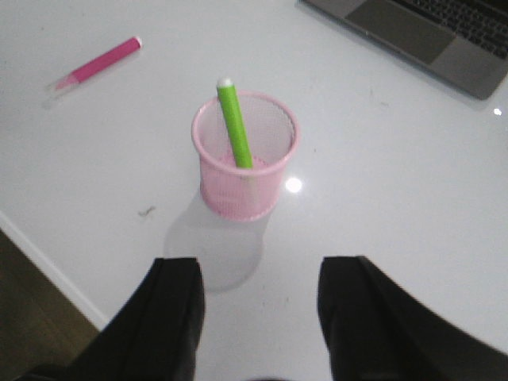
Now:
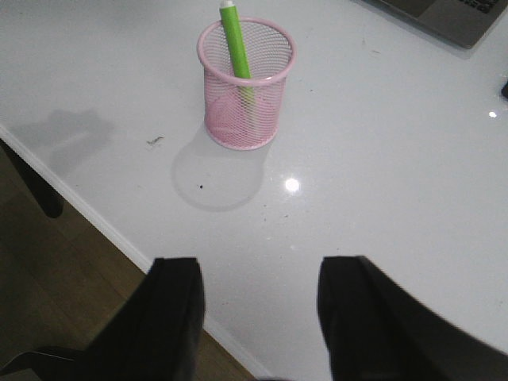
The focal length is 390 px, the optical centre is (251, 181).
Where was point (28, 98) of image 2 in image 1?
[14, 160]
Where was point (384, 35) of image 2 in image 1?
[393, 84]
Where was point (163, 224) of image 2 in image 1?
hidden
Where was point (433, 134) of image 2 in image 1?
[443, 203]
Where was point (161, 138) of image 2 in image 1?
[153, 209]
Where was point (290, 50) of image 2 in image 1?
[292, 130]
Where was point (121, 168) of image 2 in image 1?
[111, 244]
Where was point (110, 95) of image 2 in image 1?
[102, 157]
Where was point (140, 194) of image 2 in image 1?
[130, 275]
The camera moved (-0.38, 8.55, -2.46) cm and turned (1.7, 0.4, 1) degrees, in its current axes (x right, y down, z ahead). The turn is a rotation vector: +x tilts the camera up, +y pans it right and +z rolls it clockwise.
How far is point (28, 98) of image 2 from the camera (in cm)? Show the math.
Match in image 1: (14, 160)
Lens distortion: small
Without the rotation = (14, 160) rotated by (-1.7, -0.4, -1) degrees = (10, 176)
Shift in y = 176 - 98 = 78 px
Pixels from centre = 176 - 181 = -5 px
Depth = (focal length * move down - pixels from centre * move ahead) / shift = (390 * 8.55 - (-5) * (-2.46)) / 78 = (3334.5 - 12.3) / 78 = 3322.2 / 78 = 42.6 cm
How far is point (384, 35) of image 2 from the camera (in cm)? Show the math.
Match in image 1: (393, 84)
Lens distortion: small
Without the rotation = (393, 84) rotated by (-1.7, -0.4, -1) degrees = (387, 94)
Shift in y = 94 - 35 = 59 px
Pixels from centre = 94 - 181 = -87 px
Depth = (focal length * move down - pixels from centre * move ahead) / shift = (390 * 8.55 - (-87) * (-2.46)) / 59 = (3334.5 - 214.02) / 59 = 3120.48 / 59 = 52.9 cm
